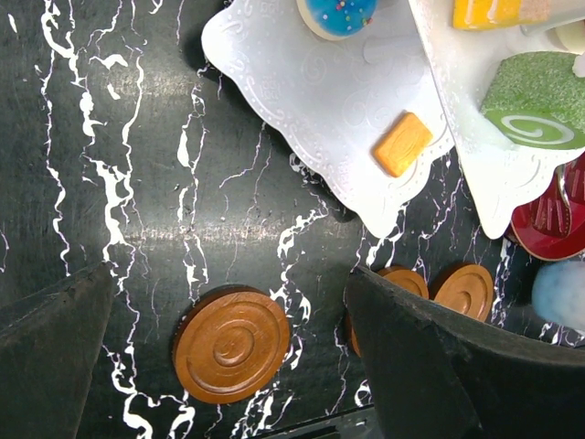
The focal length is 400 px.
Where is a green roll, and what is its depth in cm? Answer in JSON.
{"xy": [547, 105], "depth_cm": 20.3}
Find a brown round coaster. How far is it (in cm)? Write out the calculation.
Position in the image: (231, 343)
Edge pixels: (186, 389), (273, 302)
Size in the image = √((273 − 186)² + (389 − 302)²) = 123 px
Real size ≈ 10.7 cm
Distance from the camera = focal length × real size ÷ size in the image = 400 × 10.7 ÷ 123 = 34.8 cm
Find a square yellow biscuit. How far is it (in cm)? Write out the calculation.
Position in the image: (407, 139)
Edge pixels: (383, 167), (422, 122)
Size in the image = √((422 − 383)² + (167 − 122)²) = 60 px
Real size ≈ 5.7 cm
Distance from the camera = focal length × real size ÷ size in the image = 400 × 5.7 ÷ 60 = 38.0 cm
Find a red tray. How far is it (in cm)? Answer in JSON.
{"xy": [547, 247], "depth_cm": 50.7}
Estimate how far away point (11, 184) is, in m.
0.260
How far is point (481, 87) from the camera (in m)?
0.229
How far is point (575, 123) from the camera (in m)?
0.202
